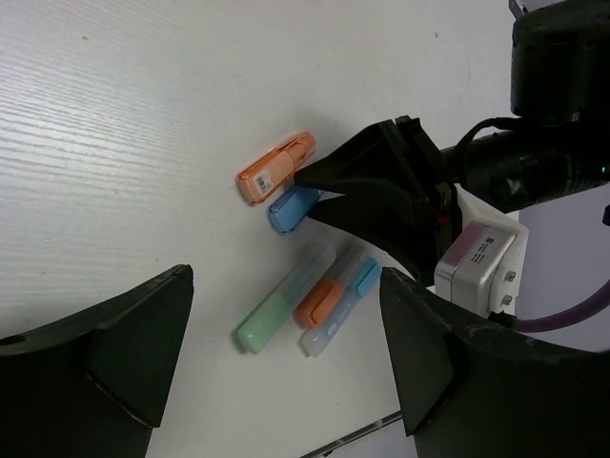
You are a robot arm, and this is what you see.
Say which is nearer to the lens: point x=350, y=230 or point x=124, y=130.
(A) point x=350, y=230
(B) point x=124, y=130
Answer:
(B)
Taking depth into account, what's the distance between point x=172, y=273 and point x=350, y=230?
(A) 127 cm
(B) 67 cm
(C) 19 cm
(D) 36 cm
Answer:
(C)
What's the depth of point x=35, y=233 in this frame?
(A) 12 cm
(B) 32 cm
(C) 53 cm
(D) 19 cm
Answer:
(D)
